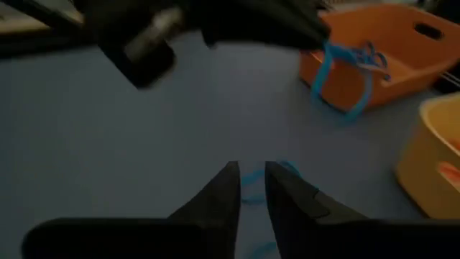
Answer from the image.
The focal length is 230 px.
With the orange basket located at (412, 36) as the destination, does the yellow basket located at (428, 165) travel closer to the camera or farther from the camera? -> farther
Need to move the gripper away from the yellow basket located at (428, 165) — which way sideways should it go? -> left
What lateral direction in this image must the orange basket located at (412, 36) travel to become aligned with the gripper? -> left
